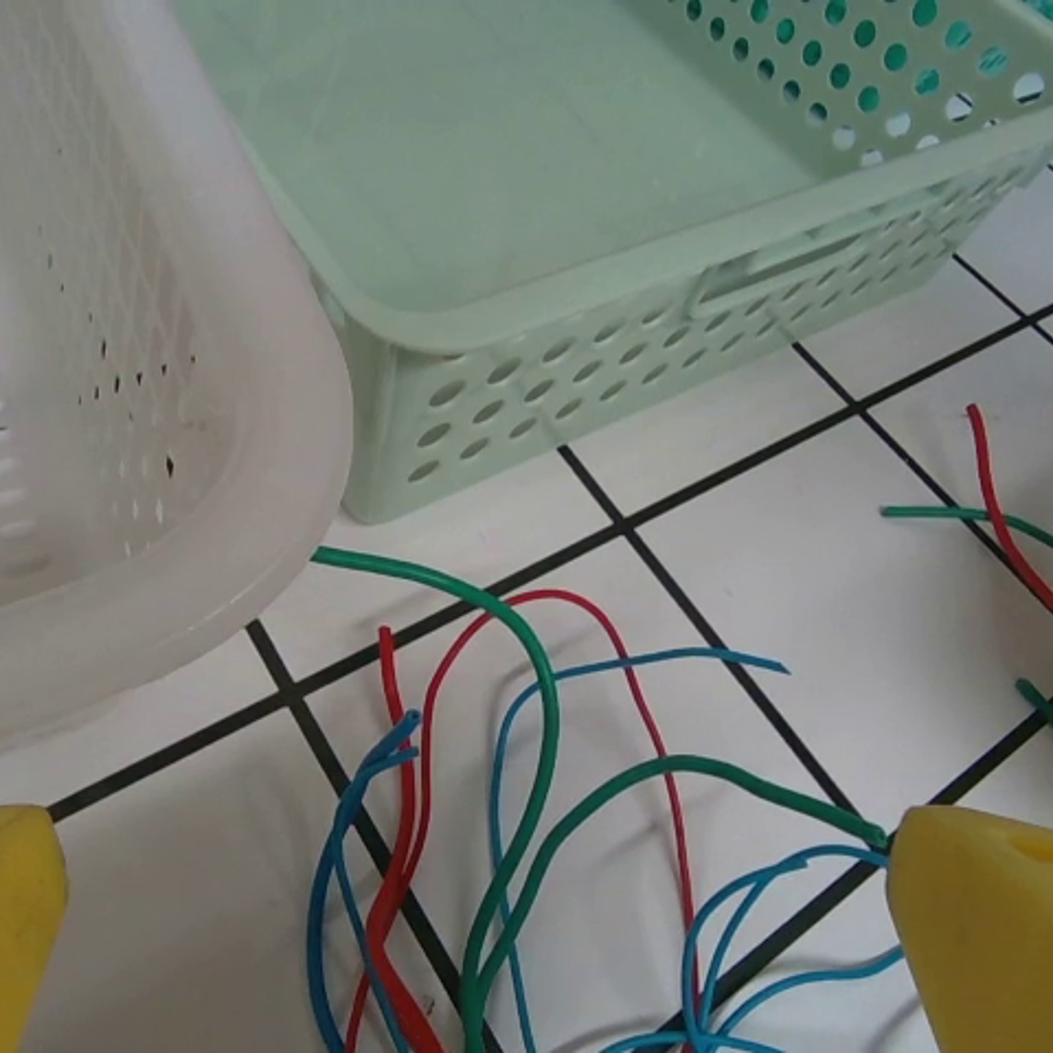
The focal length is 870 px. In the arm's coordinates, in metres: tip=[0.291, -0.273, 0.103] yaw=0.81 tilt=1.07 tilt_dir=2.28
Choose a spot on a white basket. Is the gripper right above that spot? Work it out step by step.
White basket: at (60, 395)
Going straight down, the gripper lands at: (386, 962)
Gap right in the picture ≈ -0.091 m
Gap up in the picture ≈ 0.129 m
Picture right, in the arm's axes = (cos(yaw), sin(yaw)) = (cos(0.81), sin(0.81)) = (0.689, 0.724)
Picture up, in the arm's axes = (-sin(yaw), cos(yaw)) = (-0.724, 0.689)
Move = gap right * picture right + gap up * picture up = -0.091 * (0.689, 0.724) + 0.129 * (-0.724, 0.689) = (-0.156, 0.023) m
New position = tip + move = (0.291, -0.273) + (-0.156, 0.023) = (0.135, -0.250) m
Length of the move = sqrt((-0.156)^2 + 0.023^2) = 0.158 m
Lined up (within 0.02 m)? 0.158 >= 0.02, so no
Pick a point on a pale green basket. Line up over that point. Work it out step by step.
Pale green basket: at (562, 209)
Going straight down, the gripper lands at: (386, 962)
Gap right in the picture ≈ 0.048 m
Gap up in the picture ≈ 0.238 m
Picture right, in the arm's axes = (cos(yaw), sin(yaw)) = (cos(0.81), sin(0.81)) = (0.689, 0.724)
Picture up, in the arm's axes = (-sin(yaw), cos(yaw)) = (-0.724, 0.689)
Move = gap right * picture right + gap up * picture up = 0.048 * (0.689, 0.724) + 0.238 * (-0.724, 0.689) = (-0.139, 0.199) m
New position = tip + move = (0.291, -0.273) + (-0.139, 0.199) = (0.152, -0.074) m
Length of the move = sqrt((-0.139)^2 + 0.199^2) = 0.243 m
Lined up to begin with (within 0.02 m)? 0.243 >= 0.02, so no
